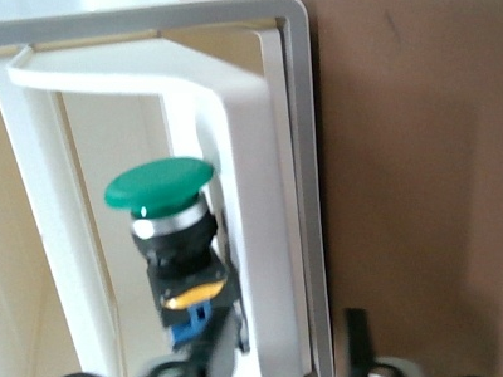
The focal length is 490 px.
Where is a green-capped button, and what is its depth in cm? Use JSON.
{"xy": [157, 189], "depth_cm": 16.6}
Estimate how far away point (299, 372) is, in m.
0.16
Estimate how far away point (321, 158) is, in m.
0.31
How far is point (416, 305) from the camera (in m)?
0.23
